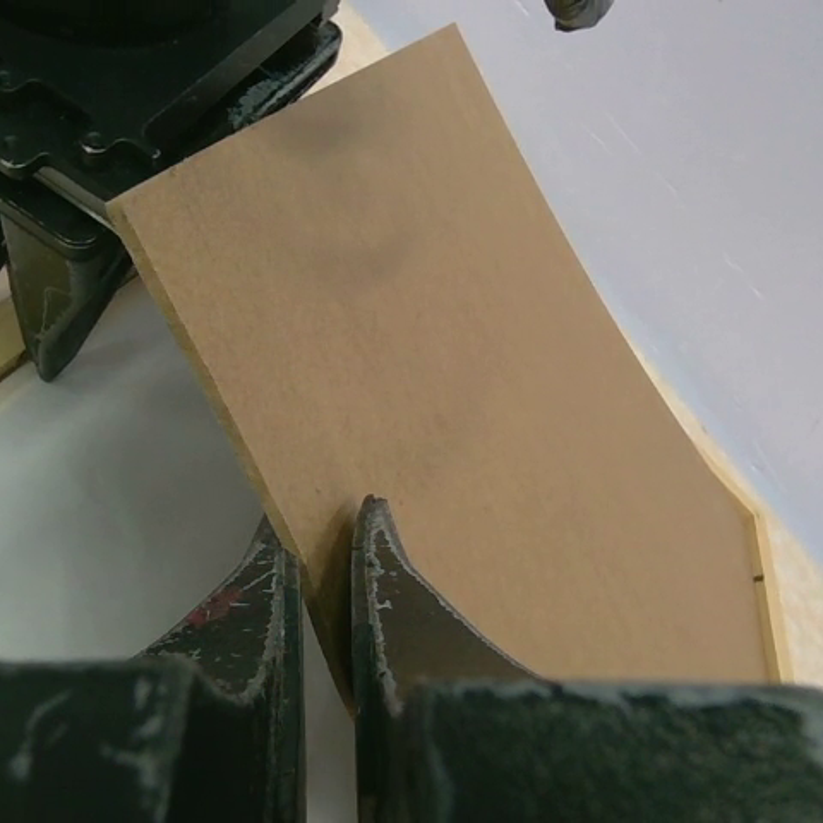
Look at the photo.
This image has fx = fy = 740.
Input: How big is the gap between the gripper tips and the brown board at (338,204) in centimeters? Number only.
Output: 8.5
